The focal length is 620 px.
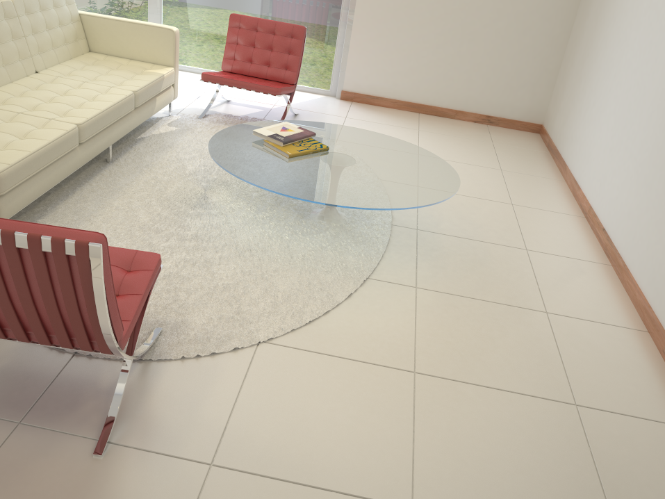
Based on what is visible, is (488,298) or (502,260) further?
(502,260)

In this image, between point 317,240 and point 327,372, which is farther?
point 317,240

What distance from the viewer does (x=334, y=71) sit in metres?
6.25

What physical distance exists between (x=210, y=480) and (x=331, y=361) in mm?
785

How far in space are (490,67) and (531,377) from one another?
4.00m

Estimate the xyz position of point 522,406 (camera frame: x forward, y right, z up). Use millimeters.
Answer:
(2640, 800, -659)

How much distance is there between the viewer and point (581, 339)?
123 inches

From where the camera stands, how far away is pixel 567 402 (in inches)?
106

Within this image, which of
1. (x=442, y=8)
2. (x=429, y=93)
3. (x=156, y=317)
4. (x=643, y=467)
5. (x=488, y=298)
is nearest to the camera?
(x=643, y=467)

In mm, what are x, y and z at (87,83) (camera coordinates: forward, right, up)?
(4202, -1708, 1153)

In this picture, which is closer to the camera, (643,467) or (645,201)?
(643,467)

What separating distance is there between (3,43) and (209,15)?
261cm

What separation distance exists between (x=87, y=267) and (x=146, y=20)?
520cm

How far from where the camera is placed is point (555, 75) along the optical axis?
594 centimetres

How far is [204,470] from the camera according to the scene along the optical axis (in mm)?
2134

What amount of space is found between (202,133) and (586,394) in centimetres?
341

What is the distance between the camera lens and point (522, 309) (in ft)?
10.8

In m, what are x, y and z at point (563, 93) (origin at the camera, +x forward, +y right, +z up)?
(5.65, 2.13, 1.44)

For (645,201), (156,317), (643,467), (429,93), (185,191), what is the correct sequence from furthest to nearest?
(429,93), (185,191), (645,201), (156,317), (643,467)

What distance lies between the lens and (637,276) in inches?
139

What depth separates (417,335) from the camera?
297 cm

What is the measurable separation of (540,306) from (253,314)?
1560 mm

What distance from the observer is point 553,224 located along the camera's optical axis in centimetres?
432
